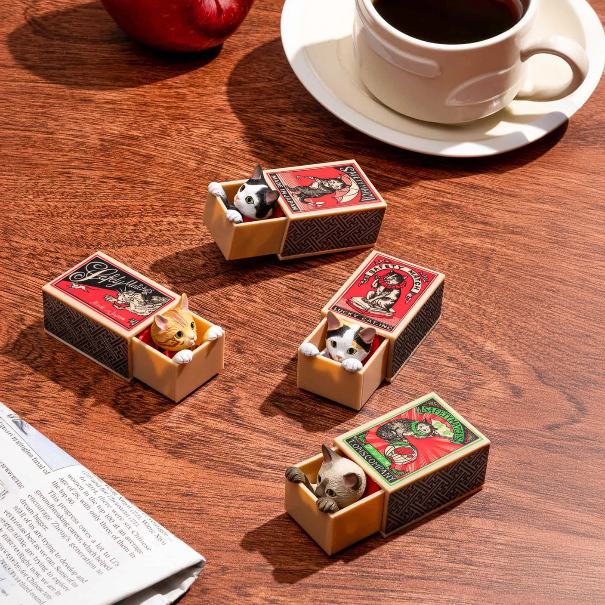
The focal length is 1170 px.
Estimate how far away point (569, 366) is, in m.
0.494
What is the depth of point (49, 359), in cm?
48.4
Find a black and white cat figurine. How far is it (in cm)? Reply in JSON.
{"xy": [344, 344], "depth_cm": 46.3}
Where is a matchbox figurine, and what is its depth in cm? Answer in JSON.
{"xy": [394, 474], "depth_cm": 42.4}
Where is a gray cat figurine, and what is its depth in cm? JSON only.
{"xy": [333, 481], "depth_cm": 42.0}
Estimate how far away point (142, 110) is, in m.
0.602
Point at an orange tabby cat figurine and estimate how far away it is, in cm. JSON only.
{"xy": [180, 331], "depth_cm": 46.1}
